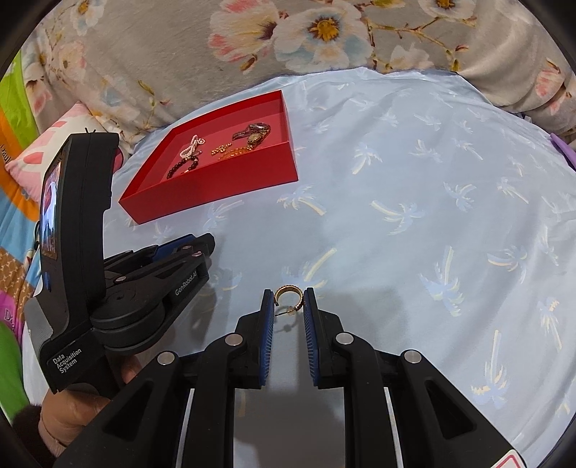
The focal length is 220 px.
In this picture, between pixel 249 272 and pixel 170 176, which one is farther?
pixel 170 176

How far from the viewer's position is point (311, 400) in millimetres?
110

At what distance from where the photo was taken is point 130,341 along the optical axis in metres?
0.072

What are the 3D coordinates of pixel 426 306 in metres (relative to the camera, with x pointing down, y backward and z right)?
(0.044, -0.126, 0.093)

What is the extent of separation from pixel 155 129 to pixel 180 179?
0.510m

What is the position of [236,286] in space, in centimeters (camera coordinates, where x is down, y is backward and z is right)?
(3.6, -17.4, -4.3)

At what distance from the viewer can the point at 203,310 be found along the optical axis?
0.544 feet

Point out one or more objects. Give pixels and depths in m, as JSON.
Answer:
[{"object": "red tray", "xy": [216, 187], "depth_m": 0.237}]

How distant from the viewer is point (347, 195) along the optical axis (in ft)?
0.680

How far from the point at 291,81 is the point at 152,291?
532mm

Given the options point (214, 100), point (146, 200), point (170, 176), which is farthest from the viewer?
point (214, 100)

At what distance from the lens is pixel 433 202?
7.00 inches

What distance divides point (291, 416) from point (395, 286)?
11.1 centimetres

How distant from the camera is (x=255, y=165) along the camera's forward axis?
218 millimetres

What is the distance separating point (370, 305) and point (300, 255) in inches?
2.70

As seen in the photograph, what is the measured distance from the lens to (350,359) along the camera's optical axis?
0.067 m

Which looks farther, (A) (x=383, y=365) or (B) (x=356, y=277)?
(B) (x=356, y=277)

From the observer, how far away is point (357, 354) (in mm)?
67
